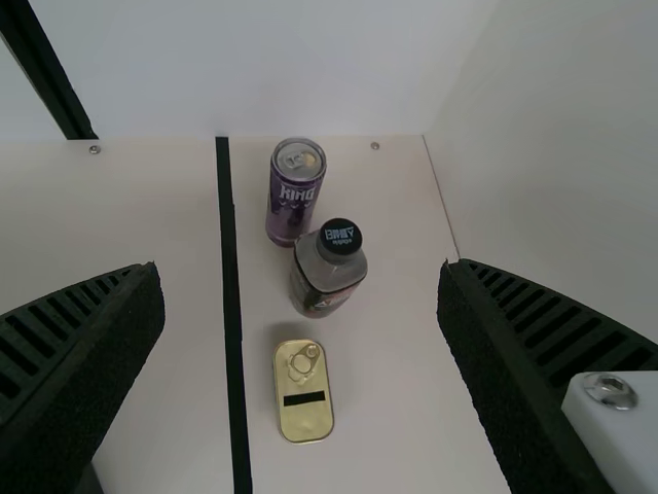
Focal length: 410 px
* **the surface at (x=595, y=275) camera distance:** 36 cm
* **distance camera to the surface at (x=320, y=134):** 61 cm
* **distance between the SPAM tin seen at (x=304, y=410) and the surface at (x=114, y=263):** 28 cm
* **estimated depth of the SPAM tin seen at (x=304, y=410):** 40 cm
